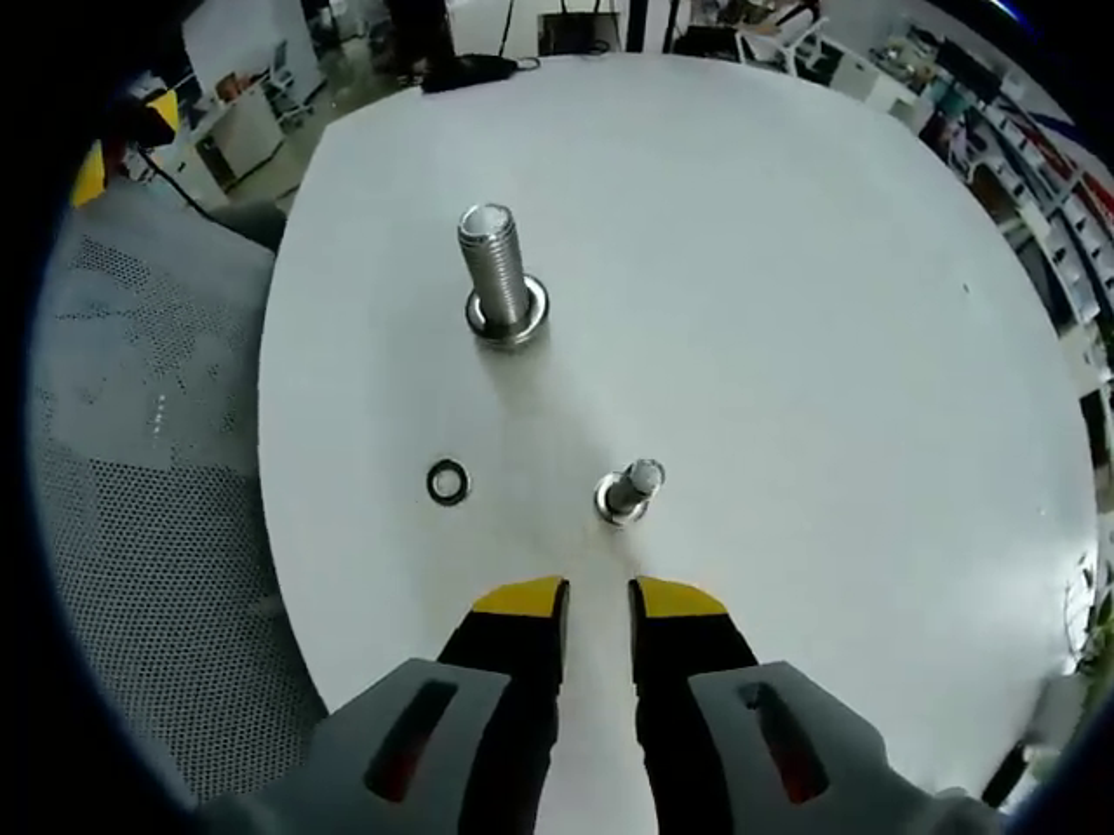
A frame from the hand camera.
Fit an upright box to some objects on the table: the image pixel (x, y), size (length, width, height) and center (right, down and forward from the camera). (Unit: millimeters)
silver metal bolt: [505, 307], [34, 27, 67], [-21, -49, 135] mm

